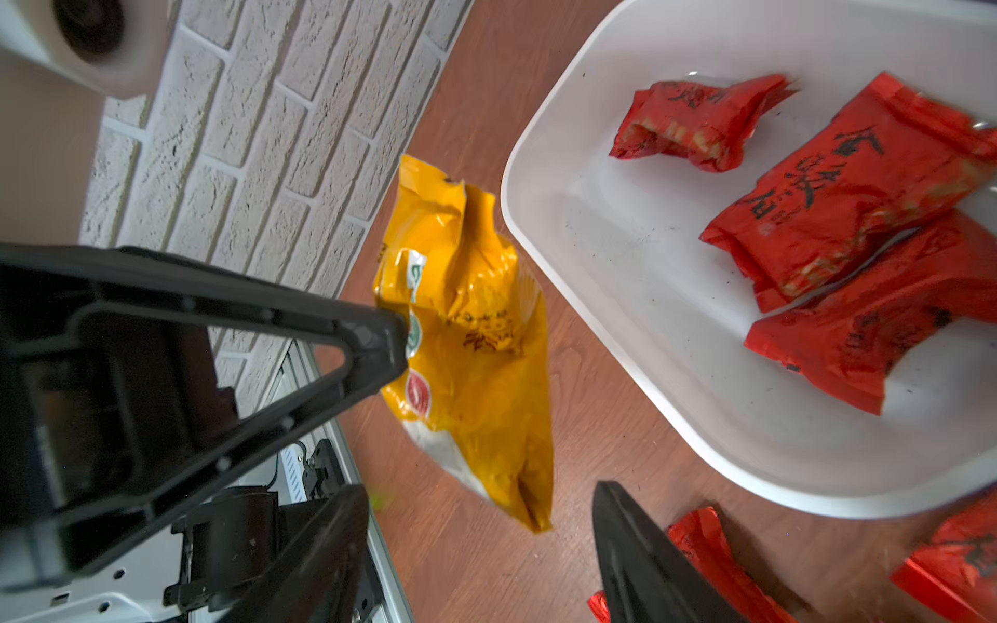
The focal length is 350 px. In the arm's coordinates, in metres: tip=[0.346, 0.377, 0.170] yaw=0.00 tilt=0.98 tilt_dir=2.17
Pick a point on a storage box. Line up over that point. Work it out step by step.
Storage box: at (620, 302)
Spot straight below the gripper: (654, 460)
Error right in the picture ≈ -0.008 m
Error up in the picture ≈ 0.094 m
Picture right, in the arm's axes = (cos(yaw), sin(yaw)) = (cos(0.00), sin(0.00)) = (1.000, 0.000)
Picture up, in the arm's axes = (-sin(yaw), cos(yaw)) = (0.000, 1.000)
Move = error right × picture right + error up × picture up = -0.008 × (1.000, 0.000) + 0.094 × (0.000, 1.000) = (-0.008, 0.094) m
Goal = tip + move = (0.346, 0.377) + (-0.008, 0.094) = (0.338, 0.471) m
Length of the move = √((-0.008)² + 0.094²) = 0.094 m
Lined up to begin with (within 0.02 m)? 0.094 ≥ 0.02, so no
